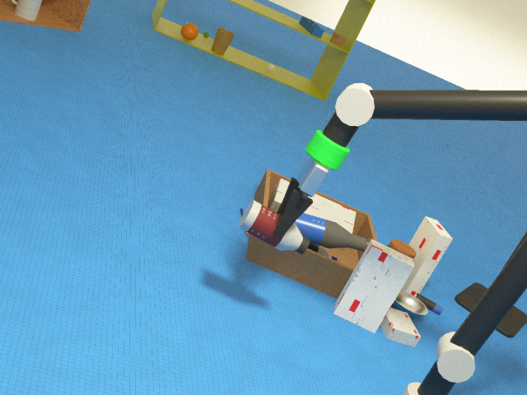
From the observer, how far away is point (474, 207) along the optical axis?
2.83 m

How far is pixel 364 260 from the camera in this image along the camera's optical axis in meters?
1.46

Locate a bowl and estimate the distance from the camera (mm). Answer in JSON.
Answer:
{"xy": [410, 304], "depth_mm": 1701}

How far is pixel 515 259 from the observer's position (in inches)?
47.09

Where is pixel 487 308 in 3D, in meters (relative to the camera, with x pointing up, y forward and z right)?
(-0.183, 1.217, 0.370)

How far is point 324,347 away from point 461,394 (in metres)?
0.30

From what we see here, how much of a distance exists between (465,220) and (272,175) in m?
1.00

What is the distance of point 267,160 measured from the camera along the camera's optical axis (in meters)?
2.22

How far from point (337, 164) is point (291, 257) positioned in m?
0.38

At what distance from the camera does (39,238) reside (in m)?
1.27

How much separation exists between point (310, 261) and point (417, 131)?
91.17 inches

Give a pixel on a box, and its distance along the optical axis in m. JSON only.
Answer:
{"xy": [373, 285], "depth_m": 1.478}

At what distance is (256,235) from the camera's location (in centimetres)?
126.9

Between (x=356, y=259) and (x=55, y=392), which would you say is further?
(x=356, y=259)

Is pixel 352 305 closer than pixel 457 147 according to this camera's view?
Yes

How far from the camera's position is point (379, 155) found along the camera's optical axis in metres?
2.90

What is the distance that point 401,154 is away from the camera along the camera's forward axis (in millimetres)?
3095

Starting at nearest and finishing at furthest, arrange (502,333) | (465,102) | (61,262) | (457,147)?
(465,102)
(61,262)
(502,333)
(457,147)

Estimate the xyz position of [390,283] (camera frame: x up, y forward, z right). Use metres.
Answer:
(-0.172, 1.472, 0.254)
